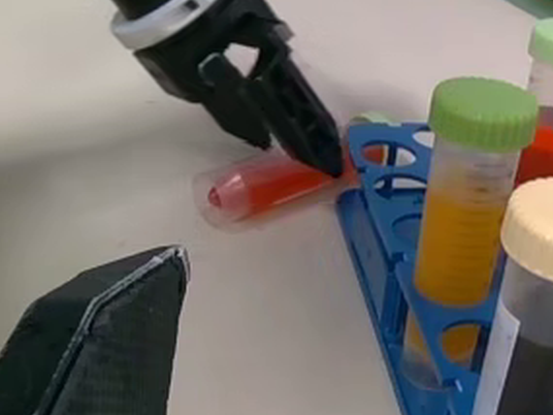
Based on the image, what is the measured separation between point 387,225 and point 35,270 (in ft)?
0.498

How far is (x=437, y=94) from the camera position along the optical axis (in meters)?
0.243

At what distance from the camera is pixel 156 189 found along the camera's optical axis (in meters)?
0.403

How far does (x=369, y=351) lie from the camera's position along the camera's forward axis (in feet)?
0.993

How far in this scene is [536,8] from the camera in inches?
29.69

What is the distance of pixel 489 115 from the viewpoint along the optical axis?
23.1cm

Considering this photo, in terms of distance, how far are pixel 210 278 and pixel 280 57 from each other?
0.341 feet

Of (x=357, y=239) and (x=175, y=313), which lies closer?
(x=175, y=313)

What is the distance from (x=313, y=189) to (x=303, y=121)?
37mm

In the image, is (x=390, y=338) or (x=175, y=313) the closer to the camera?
(x=175, y=313)

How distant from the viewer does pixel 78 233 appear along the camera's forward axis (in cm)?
36.7

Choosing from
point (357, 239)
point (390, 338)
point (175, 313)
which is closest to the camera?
point (175, 313)

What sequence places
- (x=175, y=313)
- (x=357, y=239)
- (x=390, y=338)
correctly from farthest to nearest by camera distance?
(x=357, y=239) → (x=390, y=338) → (x=175, y=313)

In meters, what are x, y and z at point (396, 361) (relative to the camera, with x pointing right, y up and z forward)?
(0.046, -0.059, 0.290)

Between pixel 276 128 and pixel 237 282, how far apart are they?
0.078 m

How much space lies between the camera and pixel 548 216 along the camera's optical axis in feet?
0.582

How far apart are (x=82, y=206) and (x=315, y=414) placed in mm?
173

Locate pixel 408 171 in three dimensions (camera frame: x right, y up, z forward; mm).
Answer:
(59, 16, 340)

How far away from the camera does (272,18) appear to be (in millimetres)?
355

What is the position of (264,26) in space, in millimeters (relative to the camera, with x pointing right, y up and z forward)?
(-4, 81, 351)

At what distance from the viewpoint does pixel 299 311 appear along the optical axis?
323mm
